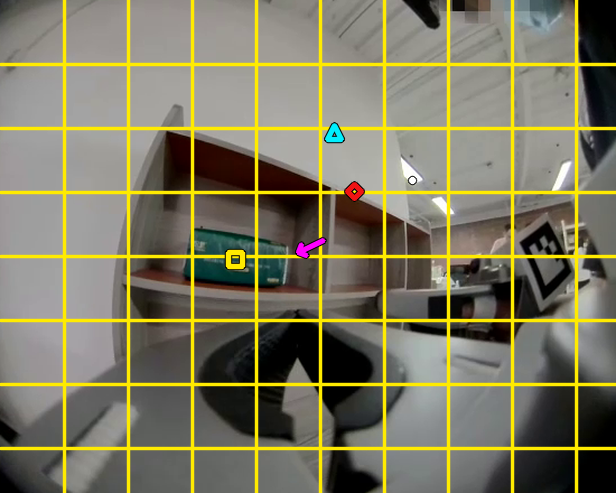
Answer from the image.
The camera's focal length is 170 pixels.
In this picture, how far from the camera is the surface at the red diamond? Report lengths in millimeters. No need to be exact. Its depth is about 567 mm.
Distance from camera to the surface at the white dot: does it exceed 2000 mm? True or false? true
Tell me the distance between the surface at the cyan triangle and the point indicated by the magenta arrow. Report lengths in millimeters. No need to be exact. Roughly 471 mm.
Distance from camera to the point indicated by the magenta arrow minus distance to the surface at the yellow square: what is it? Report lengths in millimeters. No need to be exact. Around 152 mm deeper.
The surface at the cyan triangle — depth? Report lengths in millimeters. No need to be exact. Somewhere near 540 mm.
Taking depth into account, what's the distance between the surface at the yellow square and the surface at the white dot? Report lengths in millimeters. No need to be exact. It comes to 3086 mm.
